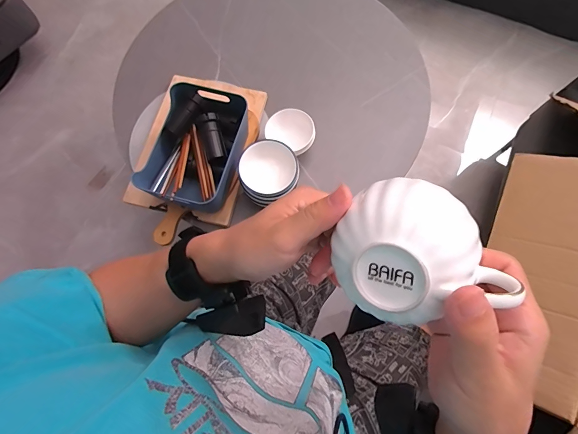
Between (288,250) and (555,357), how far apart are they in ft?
1.540

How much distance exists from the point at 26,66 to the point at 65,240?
74.3 cm

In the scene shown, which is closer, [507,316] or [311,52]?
[507,316]

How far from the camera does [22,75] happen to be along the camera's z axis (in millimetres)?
1303

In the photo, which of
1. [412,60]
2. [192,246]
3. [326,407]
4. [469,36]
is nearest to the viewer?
[192,246]

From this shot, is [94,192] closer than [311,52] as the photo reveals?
No

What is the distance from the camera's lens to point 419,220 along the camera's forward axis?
0.180 meters

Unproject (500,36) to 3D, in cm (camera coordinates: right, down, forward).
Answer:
(92.7, -79.0, 140.8)

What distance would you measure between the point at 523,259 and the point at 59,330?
59.7cm

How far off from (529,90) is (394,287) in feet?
4.976

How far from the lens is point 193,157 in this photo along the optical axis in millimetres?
673

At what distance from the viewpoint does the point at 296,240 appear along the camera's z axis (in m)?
0.217

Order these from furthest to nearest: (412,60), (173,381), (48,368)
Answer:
(412,60), (173,381), (48,368)

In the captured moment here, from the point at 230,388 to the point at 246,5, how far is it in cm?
94.5

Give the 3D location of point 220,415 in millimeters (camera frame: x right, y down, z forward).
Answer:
(-50, 143, 251)

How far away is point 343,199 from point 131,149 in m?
0.719

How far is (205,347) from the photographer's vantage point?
306 millimetres

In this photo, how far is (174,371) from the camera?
25.3cm

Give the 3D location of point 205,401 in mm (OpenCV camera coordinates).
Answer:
(-60, 132, 249)

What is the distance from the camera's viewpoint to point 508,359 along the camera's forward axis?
0.613 feet

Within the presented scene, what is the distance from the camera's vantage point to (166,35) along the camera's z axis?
0.832m

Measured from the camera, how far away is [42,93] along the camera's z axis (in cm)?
131.8

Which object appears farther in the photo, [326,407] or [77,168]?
[77,168]
